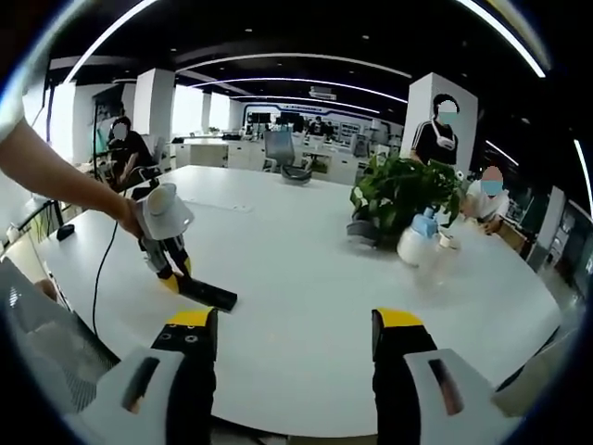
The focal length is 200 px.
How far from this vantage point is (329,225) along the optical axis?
2.102ft

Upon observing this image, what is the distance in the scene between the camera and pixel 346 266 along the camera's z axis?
18.03 inches

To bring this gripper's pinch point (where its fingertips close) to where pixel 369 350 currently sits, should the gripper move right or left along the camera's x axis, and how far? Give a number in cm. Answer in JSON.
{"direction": "right", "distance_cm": 11.1}

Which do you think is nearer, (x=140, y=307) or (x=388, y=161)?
(x=140, y=307)

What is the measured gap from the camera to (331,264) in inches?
18.08

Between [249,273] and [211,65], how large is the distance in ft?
17.88

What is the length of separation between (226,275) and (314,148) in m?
2.89

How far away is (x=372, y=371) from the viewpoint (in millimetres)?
217

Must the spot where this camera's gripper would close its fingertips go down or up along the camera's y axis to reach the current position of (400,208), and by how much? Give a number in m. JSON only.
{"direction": "up", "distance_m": 0.094}

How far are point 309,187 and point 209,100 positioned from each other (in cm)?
576.3

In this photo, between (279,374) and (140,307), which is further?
(140,307)

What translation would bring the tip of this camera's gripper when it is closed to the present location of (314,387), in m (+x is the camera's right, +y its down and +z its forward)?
(0.016, 0.174, 0.070)

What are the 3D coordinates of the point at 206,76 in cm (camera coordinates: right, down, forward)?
(-250.7, -410.8, 393.4)

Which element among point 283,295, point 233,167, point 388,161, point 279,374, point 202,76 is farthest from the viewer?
point 202,76

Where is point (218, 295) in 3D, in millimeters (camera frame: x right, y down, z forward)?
(-139, 133, 317)

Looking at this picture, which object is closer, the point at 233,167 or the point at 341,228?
the point at 341,228

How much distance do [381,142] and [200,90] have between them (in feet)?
18.10

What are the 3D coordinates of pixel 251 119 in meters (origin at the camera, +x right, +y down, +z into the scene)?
(-1.173, -2.778, 4.657)

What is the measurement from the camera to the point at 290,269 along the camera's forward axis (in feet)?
1.40

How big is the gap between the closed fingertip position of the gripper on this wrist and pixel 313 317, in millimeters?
221

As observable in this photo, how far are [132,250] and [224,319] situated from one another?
1.107 ft

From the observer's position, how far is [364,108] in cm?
476.1

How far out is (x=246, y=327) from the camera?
0.28 meters

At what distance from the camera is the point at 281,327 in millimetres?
290

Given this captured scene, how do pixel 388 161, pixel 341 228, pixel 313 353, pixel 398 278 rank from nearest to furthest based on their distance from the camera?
pixel 313 353 → pixel 398 278 → pixel 388 161 → pixel 341 228

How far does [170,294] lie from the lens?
1.000 feet

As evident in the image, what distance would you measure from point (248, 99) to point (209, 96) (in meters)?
1.26
